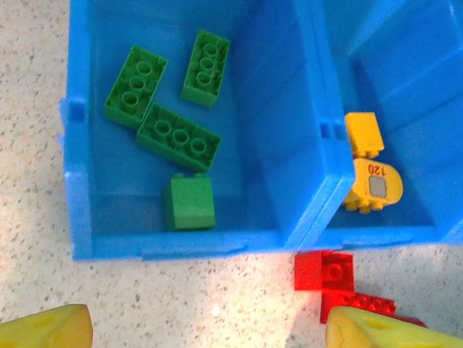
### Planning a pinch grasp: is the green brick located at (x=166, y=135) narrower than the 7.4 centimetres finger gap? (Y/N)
Y

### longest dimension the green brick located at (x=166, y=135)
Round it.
6 centimetres

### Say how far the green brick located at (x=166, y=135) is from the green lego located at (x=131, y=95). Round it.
4 centimetres

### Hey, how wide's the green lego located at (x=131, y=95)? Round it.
3 centimetres

